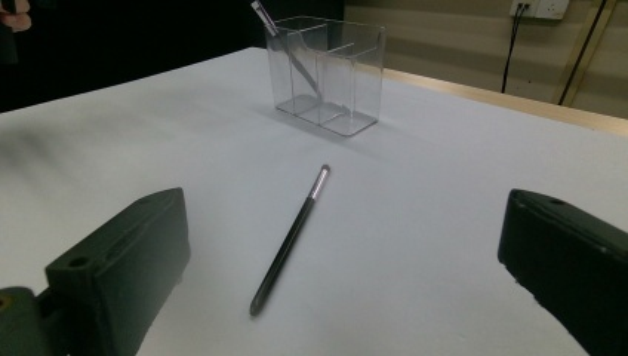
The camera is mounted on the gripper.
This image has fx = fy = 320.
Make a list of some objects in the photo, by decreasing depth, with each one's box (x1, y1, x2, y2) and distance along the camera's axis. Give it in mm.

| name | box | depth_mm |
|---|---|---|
| black pen | [250, 0, 321, 99] | 350 |
| clear plastic pen holder | [265, 16, 385, 136] | 320 |
| black pen | [250, 165, 330, 316] | 189 |

